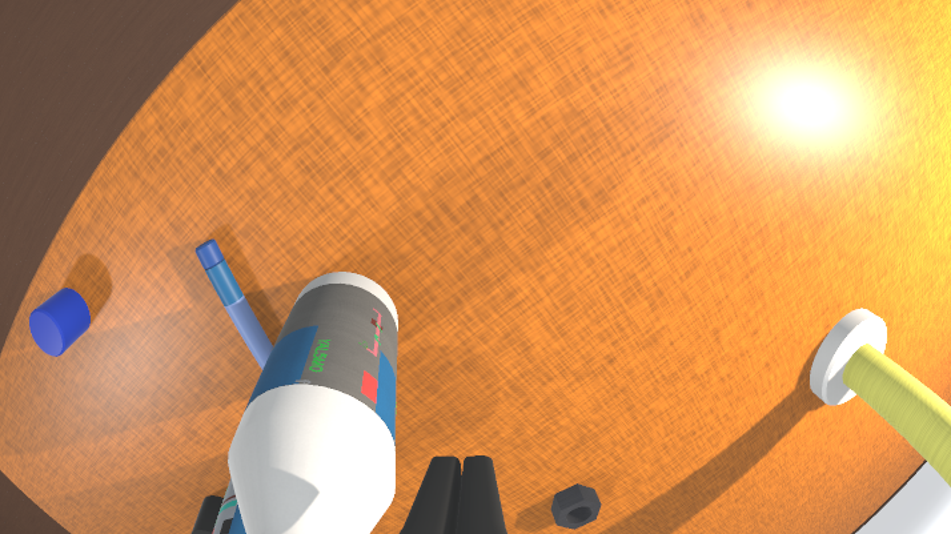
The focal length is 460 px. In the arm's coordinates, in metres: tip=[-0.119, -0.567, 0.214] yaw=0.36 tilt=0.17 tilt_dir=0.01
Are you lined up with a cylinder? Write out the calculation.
Cylinder: at (59, 321)
Spot straight below the gripper: (432, 259)
Gap right in the image: about -0.219 m
Gap up in the image: about -0.003 m
Image right, in the arm's axes = (cos(yaw), sin(yaw)) = (cos(0.36), sin(0.36)) = (0.936, 0.352)
Image up, in the arm's axes = (-sin(yaw), cos(yaw)) = (-0.352, 0.936)
Move = gap right * image right + gap up * image up = -0.219 * (0.936, 0.352) + (-0.003) * (-0.352, 0.936) = (-0.204, -0.080) m
New position = tip + move = (-0.119, -0.567) + (-0.204, -0.080) = (-0.323, -0.647) m
Length of the move = sqrt((-0.204)^2 + (-0.080)^2) = 0.219 m
Lined up (within 0.02 m)? 0.219 >= 0.02, so no
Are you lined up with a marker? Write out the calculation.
Marker: at (235, 300)
Spot straight below the gripper: (432, 259)
Gap right in the image: about -0.104 m
Gap up in the image: about -0.008 m
Image right, in the arm's axes = (cos(yaw), sin(yaw)) = (cos(0.36), sin(0.36)) = (0.936, 0.352)
Image up, in the arm's axes = (-sin(yaw), cos(yaw)) = (-0.352, 0.936)
Move = gap right * image right + gap up * image up = -0.104 * (0.936, 0.352) + (-0.008) * (-0.352, 0.936) = (-0.095, -0.044) m
New position = tip + move = (-0.119, -0.567) + (-0.095, -0.044) = (-0.214, -0.611) m
Length of the move = sqrt((-0.095)^2 + (-0.044)^2) = 0.105 m
Lined up (within 0.02 m)? 0.105 >= 0.02, so no
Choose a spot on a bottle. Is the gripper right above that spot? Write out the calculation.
Bottle: at (318, 436)
Spot straight below the gripper: (432, 259)
Gap right in the image: about -0.040 m
Gap up in the image: about -0.006 m
Image right, in the arm's axes = (cos(yaw), sin(yaw)) = (cos(0.36), sin(0.36)) = (0.936, 0.352)
Image up, in the arm's axes = (-sin(yaw), cos(yaw)) = (-0.352, 0.936)
Move = gap right * image right + gap up * image up = -0.040 * (0.936, 0.352) + (-0.006) * (-0.352, 0.936) = (-0.035, -0.020) m
New position = tip + move = (-0.119, -0.567) + (-0.035, -0.020) = (-0.154, -0.587) m
Length of the move = sqrt((-0.035)^2 + (-0.020)^2) = 0.040 m
Lined up (within 0.02 m)? 0.040 >= 0.02, so no
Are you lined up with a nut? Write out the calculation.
Nut: at (572, 501)
Spot straight below the gripper: (432, 259)
Gap right in the image: about 0.078 m
Gap up in the image: about -0.190 m
Image right, in the arm's axes = (cos(yaw), sin(yaw)) = (cos(0.36), sin(0.36)) = (0.936, 0.352)
Image up, in the arm's axes = (-sin(yaw), cos(yaw)) = (-0.352, 0.936)
Move = gap right * image right + gap up * image up = 0.078 * (0.936, 0.352) + (-0.190) * (-0.352, 0.936) = (0.140, -0.150) m
New position = tip + move = (-0.119, -0.567) + (0.140, -0.150) = (0.021, -0.717) m
Length of the move = sqrt(0.140^2 + (-0.150)^2) = 0.205 m
Lined up (within 0.02 m)? 0.205 >= 0.02, so no
